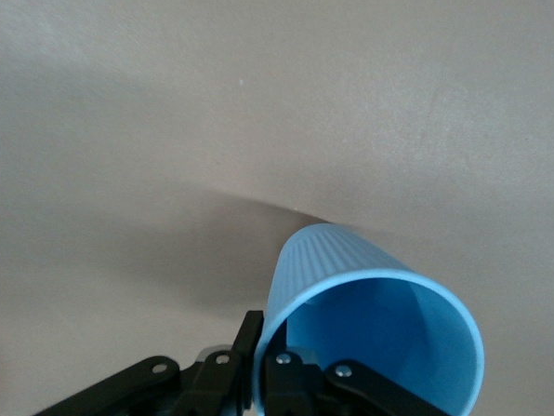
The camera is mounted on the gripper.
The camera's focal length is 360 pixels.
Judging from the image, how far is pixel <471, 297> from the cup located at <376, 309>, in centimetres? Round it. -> 9 cm.
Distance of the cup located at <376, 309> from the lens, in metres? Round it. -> 0.20 m.
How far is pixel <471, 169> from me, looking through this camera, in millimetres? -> 223 mm.
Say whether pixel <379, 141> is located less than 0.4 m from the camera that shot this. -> Yes.
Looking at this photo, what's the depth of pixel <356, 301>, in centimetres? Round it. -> 22 cm.
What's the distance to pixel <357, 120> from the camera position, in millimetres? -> 211 mm.
